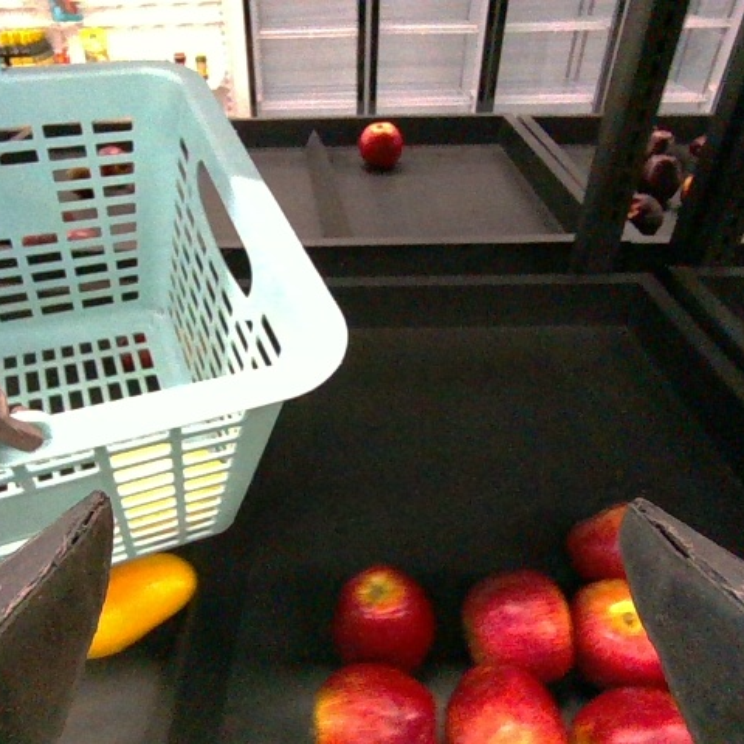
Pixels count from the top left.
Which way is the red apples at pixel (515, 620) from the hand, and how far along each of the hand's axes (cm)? Right by 12.8 centimeters; down by 28.3 centimeters; forward by 20.6 centimeters
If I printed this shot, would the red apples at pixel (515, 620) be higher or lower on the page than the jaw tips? Lower
